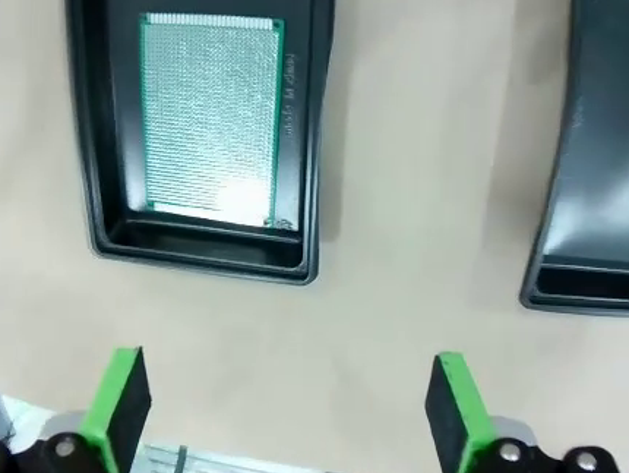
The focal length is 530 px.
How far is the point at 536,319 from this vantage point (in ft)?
1.040

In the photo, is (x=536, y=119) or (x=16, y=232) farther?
(x=16, y=232)

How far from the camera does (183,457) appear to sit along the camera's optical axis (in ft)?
1.905

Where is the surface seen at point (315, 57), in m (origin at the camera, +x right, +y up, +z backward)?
(0.001, 0.083, -0.235)

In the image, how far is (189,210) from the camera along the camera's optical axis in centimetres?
31.3

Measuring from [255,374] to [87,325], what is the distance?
0.445ft

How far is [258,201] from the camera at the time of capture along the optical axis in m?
0.304

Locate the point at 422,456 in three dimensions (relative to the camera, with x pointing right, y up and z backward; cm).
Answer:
(8.7, -17.4, -38.6)

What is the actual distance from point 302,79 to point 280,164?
5.0cm

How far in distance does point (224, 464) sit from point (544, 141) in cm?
58.0

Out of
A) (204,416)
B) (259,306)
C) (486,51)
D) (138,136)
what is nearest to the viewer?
(486,51)

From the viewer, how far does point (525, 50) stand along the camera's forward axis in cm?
24.4

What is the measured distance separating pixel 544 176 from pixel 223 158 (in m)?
0.183

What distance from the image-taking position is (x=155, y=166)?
0.302 metres

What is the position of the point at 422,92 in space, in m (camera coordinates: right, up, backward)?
(0.057, 0.074, -0.263)

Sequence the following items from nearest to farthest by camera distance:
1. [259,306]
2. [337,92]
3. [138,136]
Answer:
1. [337,92]
2. [138,136]
3. [259,306]

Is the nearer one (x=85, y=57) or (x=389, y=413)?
(x=85, y=57)

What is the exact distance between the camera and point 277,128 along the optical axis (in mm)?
281

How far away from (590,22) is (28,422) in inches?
30.13

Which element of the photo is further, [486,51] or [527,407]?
[527,407]

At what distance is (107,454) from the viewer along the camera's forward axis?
104 mm

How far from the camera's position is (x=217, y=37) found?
261mm

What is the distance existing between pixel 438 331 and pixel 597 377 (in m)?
0.131
